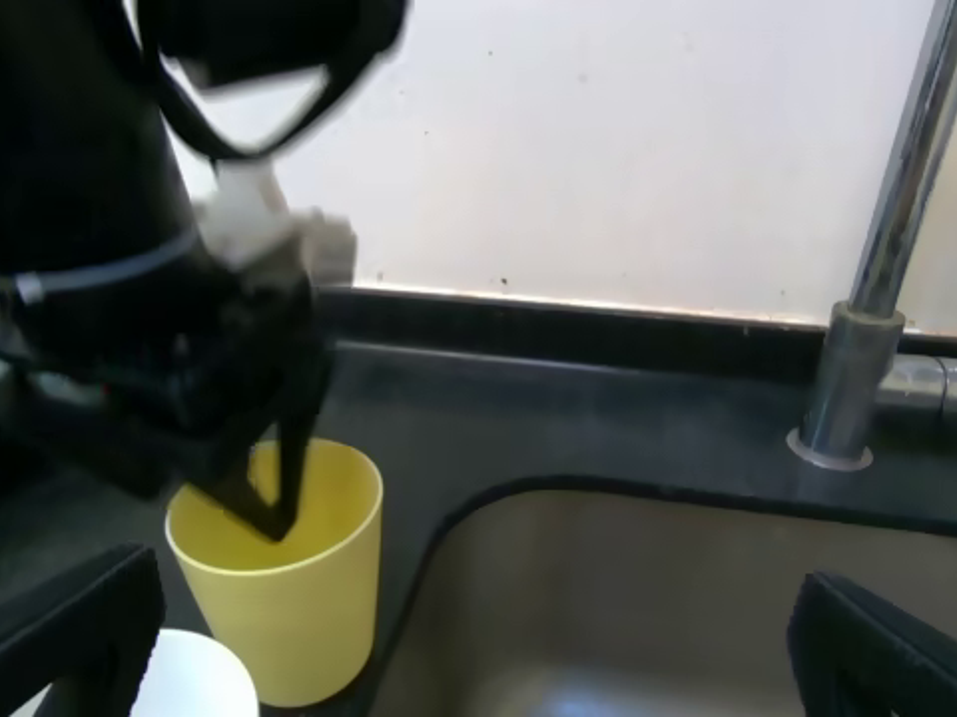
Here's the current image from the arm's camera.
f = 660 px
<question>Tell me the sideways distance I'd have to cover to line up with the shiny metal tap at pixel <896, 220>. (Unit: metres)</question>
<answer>Right: 0.21 metres</answer>
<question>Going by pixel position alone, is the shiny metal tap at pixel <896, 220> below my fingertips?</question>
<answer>No</answer>
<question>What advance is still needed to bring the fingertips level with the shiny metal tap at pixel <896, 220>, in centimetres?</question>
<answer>26 centimetres</answer>
